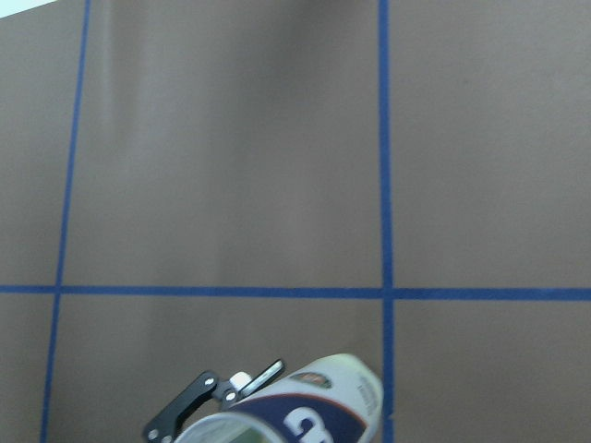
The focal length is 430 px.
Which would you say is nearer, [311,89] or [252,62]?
[311,89]

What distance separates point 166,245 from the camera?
478 millimetres

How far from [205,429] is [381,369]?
202 millimetres

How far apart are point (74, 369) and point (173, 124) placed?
1.020ft

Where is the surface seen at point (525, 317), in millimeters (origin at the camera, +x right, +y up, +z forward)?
(186, -80, 344)

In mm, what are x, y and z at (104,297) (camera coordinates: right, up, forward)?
(-223, -91, 498)

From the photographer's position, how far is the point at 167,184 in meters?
0.49

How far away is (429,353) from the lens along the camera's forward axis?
36.6 centimetres

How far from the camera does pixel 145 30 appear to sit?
53.5 cm

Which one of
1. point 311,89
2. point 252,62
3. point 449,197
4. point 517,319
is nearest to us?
point 517,319

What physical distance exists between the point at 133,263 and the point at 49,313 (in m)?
0.14

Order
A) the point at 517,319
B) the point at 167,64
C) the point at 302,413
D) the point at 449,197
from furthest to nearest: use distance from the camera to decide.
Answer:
the point at 167,64
the point at 449,197
the point at 517,319
the point at 302,413

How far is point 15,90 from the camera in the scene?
0.61 meters

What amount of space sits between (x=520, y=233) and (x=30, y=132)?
0.61 meters

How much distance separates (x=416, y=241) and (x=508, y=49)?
0.19 metres

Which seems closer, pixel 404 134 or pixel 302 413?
pixel 302 413

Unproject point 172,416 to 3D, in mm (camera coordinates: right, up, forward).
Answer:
(-88, -141, 304)

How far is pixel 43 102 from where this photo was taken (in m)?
0.58

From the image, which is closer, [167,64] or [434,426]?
[434,426]

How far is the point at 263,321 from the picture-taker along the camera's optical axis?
0.42 m

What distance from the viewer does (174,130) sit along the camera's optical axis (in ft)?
1.63

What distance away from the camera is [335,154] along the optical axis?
0.42 m

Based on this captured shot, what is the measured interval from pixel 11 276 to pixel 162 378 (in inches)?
10.64
